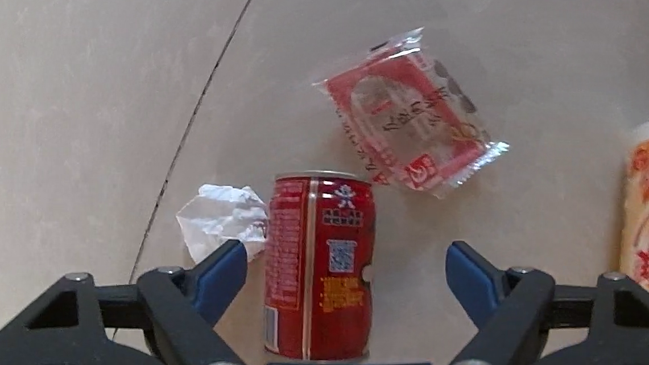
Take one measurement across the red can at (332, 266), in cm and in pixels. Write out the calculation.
Real size ≈ 4.4 cm
Edge pixels: (265, 264), (369, 268)
Size in pixels = √((369 − 265)² + (268 − 264)²) = 104 px
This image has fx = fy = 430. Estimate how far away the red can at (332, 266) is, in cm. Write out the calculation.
Distance = focal length × real size / size in pixels = 430 × 4.4 / 104 = 18.2 cm
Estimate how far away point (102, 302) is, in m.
0.08
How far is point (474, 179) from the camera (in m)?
0.23
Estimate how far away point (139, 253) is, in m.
0.21
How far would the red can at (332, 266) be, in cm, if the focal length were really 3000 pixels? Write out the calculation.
Distance = focal length × real size / size in pixels = 3000 × 4.4 / 104 = 126.9 cm
